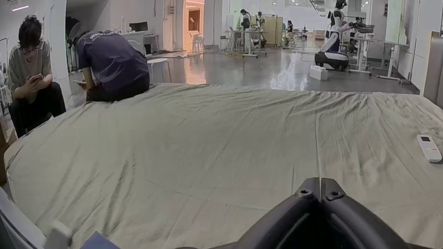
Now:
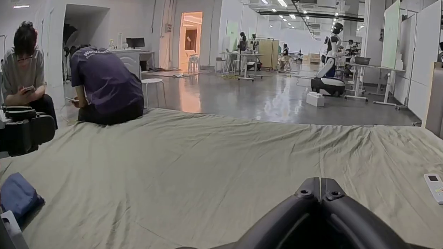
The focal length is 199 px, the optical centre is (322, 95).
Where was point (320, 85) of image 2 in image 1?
[324, 60]
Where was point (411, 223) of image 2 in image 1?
[400, 177]
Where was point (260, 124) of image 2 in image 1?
[261, 90]
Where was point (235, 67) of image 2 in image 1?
[239, 45]
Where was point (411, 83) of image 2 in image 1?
[415, 58]
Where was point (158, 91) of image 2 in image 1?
[164, 72]
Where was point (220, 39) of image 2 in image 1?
[223, 18]
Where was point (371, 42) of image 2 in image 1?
[375, 17]
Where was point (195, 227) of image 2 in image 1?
[194, 176]
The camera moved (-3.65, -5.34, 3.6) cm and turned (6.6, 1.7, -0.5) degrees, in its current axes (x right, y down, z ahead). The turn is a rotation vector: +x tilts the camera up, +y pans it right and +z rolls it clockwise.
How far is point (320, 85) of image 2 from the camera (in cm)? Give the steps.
Same point in image 1: (324, 60)
Lens distortion: small
With the camera's turn undone = (324, 60) rotated by (-6.6, -1.7, 0.5) degrees = (318, 83)
Shift in x = 318 - 320 = -2 px, too small to triangulate
Depth by eye ≈ 402.1 cm
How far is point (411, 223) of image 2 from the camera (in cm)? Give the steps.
Same point in image 1: (400, 177)
Lens distortion: too large to triangulate
Depth by eye ≈ 37.5 cm
